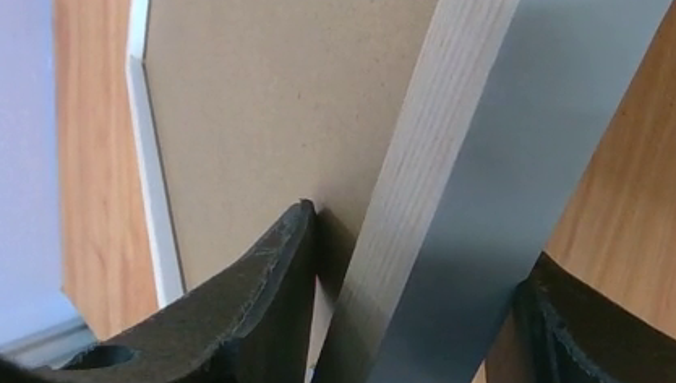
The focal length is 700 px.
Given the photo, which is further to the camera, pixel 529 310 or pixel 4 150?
pixel 4 150

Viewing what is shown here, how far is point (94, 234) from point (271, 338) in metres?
0.545

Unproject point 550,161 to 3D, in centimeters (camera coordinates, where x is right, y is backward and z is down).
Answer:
(2.7, -8.8, -0.4)

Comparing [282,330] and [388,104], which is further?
[388,104]

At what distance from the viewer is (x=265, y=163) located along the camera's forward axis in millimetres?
183

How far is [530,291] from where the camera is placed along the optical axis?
9.5 cm

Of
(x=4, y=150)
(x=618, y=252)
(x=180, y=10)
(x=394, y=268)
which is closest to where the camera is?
(x=394, y=268)

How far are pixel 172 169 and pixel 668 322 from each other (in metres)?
0.198

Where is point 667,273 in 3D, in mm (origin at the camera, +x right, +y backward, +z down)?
(101, -209, 25)

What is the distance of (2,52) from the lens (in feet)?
1.818

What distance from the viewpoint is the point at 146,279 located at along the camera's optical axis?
531 mm

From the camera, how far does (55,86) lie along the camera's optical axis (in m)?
0.586

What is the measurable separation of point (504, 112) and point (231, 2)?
153mm

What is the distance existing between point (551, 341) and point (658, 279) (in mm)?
152

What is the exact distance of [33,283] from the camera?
0.672m

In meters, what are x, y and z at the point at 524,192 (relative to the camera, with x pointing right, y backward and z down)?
(0.025, -0.091, 0.000)

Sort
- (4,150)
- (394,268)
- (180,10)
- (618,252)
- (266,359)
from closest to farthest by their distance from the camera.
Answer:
(266,359), (394,268), (618,252), (180,10), (4,150)

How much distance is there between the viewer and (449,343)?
0.347 feet

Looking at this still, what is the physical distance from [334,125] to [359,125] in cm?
1.2

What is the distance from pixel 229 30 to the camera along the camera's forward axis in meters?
0.217

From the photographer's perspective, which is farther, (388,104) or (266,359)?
(388,104)

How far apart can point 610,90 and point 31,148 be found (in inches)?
23.51

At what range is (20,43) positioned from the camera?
1.831ft
